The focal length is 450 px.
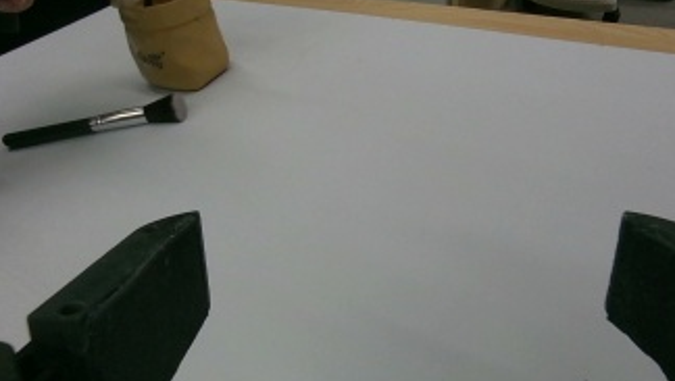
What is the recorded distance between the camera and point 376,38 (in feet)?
1.45

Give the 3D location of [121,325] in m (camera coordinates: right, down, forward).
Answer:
(-0.032, 0.020, 0.068)

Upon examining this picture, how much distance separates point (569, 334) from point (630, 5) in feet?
6.79

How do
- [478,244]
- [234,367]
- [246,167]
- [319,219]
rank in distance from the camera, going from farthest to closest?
[246,167]
[319,219]
[478,244]
[234,367]

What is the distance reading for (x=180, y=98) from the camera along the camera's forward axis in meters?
0.38

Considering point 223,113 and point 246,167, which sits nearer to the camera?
point 246,167

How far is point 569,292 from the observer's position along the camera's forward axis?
0.21m

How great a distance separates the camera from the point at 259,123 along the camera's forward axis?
35.7 cm

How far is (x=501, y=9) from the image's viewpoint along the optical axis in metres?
1.89

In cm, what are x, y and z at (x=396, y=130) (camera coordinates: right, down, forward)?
(4.3, -4.3, 32.4)

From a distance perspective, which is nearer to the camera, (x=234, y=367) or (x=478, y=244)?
(x=234, y=367)

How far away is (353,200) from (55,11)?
3.784 feet

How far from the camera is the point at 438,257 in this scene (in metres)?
0.23

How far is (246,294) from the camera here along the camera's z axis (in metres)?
0.24

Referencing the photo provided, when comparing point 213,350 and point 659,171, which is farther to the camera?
point 659,171

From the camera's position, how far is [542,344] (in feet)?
0.62

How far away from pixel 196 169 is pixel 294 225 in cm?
9.9

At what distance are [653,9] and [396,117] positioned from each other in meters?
1.94

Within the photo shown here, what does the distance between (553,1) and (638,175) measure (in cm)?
172.3

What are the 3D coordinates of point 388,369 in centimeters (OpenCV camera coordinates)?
(2.2, 7.8, 19.4)

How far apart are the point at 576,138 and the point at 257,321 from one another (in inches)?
8.96

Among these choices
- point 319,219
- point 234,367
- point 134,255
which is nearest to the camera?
point 134,255

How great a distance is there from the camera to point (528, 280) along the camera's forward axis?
0.706 ft
